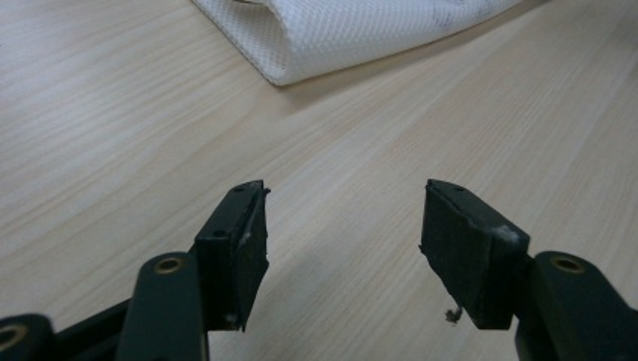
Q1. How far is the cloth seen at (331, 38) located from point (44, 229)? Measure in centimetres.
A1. around 16.5 centimetres

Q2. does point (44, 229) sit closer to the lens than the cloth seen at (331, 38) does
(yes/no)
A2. yes

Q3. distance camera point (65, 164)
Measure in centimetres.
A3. around 15.2 centimetres

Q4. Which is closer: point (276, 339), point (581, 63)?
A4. point (276, 339)

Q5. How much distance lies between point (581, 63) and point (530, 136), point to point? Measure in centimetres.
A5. around 9.5 centimetres

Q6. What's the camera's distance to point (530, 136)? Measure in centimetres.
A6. around 19.1 centimetres

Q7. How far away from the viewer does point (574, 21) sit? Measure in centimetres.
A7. around 26.1 centimetres

